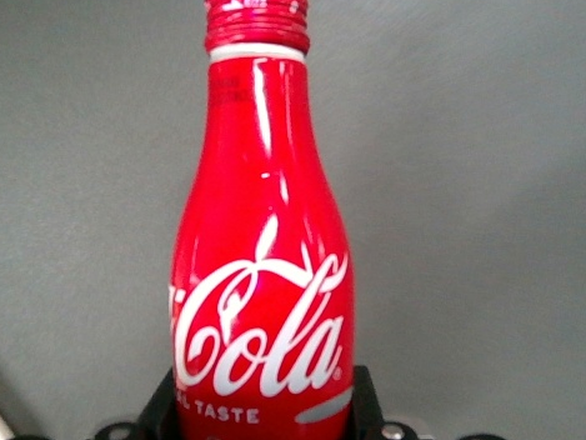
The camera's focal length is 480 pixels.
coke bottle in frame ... Yes
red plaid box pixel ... Not in view
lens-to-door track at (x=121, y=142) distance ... Door track not found
